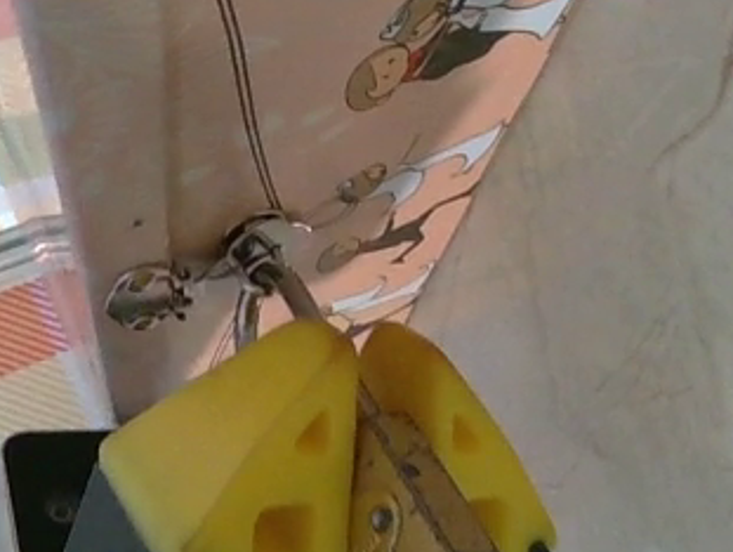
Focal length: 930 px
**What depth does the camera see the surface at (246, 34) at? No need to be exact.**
11 cm

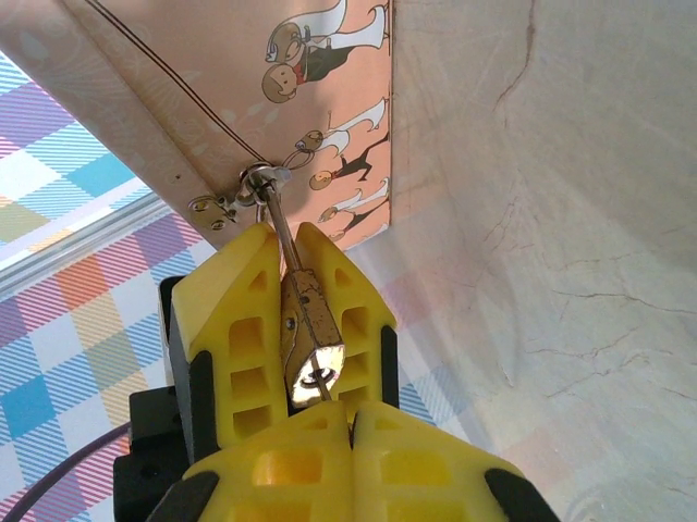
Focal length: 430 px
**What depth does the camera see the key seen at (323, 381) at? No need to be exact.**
11 cm

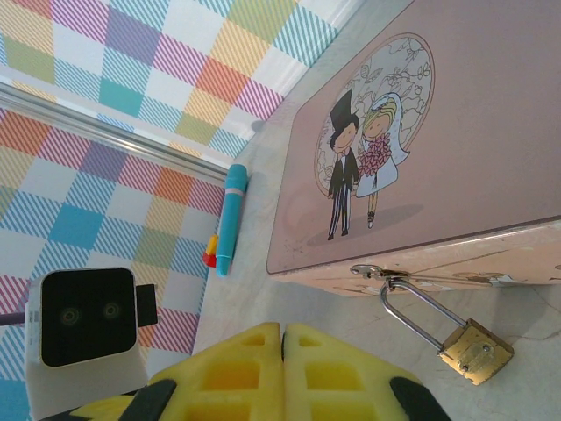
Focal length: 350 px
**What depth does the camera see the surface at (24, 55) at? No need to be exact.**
68 cm

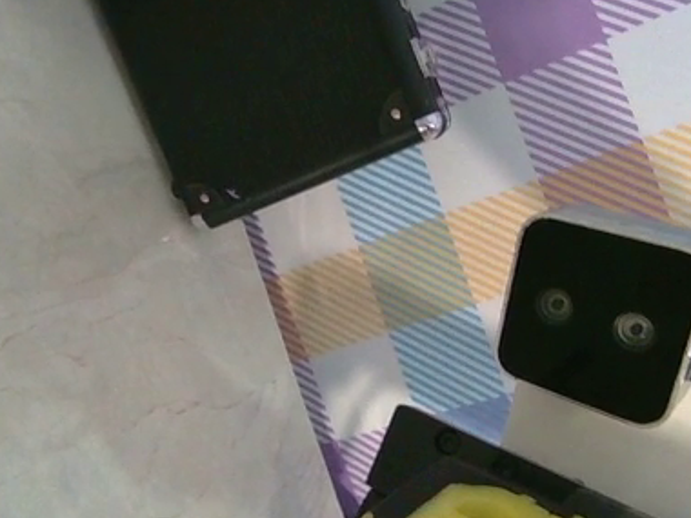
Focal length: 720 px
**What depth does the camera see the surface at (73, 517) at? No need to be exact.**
36 cm

